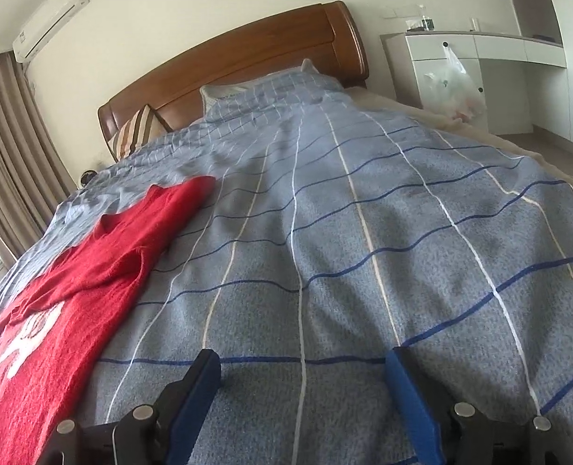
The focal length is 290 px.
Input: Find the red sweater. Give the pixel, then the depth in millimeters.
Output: (63,313), 217 mm
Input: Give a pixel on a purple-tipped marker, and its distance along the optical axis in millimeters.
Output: No purple-tipped marker in this image.
